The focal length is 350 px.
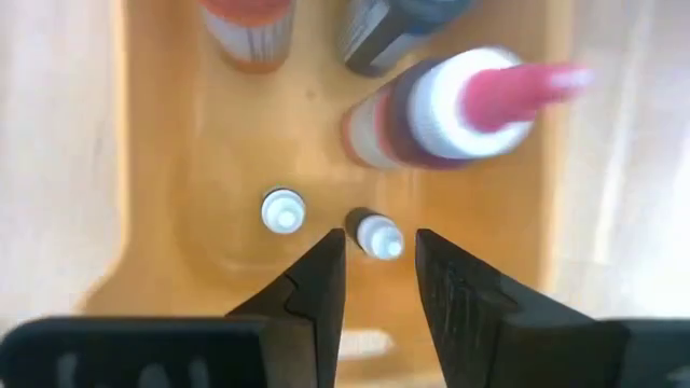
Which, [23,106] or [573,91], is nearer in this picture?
[573,91]

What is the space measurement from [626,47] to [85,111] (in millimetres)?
303

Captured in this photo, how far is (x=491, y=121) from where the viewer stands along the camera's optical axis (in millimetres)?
85

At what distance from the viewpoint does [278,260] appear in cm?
17.8

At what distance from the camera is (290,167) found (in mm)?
176

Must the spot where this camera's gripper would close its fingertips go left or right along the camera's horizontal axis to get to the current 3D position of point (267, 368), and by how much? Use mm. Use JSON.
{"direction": "left", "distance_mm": 19}

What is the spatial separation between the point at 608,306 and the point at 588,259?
0.124 ft

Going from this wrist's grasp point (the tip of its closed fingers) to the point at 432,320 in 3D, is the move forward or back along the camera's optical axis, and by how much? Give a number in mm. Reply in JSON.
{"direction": "back", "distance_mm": 20}

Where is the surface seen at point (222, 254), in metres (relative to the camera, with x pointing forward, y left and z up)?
(0.172, 0.059, -0.029)

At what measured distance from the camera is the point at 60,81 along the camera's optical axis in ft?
0.508

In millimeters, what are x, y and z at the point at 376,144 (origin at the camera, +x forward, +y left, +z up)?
(129, -12, 18)

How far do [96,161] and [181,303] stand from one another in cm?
7.7

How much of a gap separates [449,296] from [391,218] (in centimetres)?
11.1

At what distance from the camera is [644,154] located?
224 millimetres

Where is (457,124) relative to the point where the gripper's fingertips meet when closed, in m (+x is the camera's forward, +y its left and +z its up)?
(-0.020, -0.019, 0.037)

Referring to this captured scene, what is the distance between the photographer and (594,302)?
225mm

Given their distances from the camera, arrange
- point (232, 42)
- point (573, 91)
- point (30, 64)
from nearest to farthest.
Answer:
point (573, 91), point (232, 42), point (30, 64)

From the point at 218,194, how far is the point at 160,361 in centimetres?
14.2

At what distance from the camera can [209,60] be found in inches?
6.51

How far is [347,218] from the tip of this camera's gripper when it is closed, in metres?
0.074

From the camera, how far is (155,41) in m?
0.132

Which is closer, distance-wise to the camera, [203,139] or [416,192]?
[203,139]

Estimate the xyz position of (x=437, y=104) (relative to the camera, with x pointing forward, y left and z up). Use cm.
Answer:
(9.0, -2.4, 2.3)

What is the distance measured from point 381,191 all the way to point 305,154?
0.044 meters

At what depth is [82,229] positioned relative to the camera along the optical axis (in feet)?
0.526

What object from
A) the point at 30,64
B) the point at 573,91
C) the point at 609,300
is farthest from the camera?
the point at 609,300
